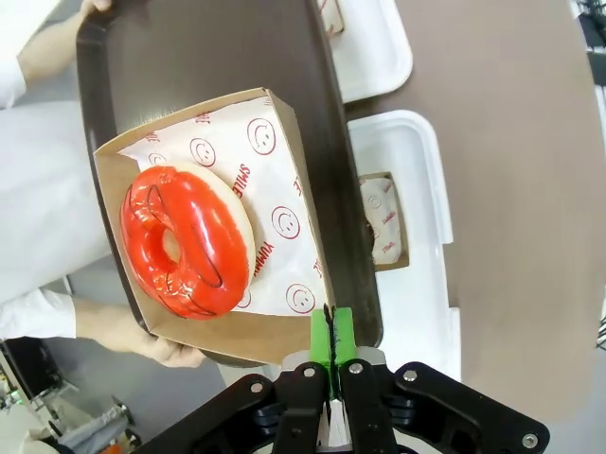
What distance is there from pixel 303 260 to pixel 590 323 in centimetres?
51.5

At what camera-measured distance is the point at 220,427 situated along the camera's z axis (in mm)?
83

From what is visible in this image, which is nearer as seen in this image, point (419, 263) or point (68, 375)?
point (419, 263)

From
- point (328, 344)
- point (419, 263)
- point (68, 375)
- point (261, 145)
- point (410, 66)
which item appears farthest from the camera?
point (68, 375)

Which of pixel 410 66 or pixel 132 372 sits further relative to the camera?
pixel 132 372

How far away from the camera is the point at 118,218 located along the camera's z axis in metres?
0.20

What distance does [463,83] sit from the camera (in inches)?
14.82

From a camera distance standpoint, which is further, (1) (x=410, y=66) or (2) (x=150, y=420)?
(2) (x=150, y=420)

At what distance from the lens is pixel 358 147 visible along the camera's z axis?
0.44 metres

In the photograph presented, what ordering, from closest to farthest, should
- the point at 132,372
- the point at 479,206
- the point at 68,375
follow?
the point at 479,206
the point at 132,372
the point at 68,375

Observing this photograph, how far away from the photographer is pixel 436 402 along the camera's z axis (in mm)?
85

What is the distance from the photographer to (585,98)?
313 millimetres

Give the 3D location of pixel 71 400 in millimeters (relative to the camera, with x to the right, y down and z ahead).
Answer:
(-3319, 2433, 3709)

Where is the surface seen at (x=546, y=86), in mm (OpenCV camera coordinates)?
(314, -187, 332)

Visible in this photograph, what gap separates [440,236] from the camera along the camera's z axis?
1.381 feet

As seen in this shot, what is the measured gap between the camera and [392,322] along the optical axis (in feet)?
1.66

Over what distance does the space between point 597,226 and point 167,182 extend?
1.686 feet

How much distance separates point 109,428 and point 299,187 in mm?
3861

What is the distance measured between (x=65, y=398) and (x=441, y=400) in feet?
18.70

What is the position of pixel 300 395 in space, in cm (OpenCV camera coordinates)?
(0.0, 4.8, 9.3)

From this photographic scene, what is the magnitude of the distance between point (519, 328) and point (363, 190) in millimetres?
321

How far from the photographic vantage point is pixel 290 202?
6.25 inches

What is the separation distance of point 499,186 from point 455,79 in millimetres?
150
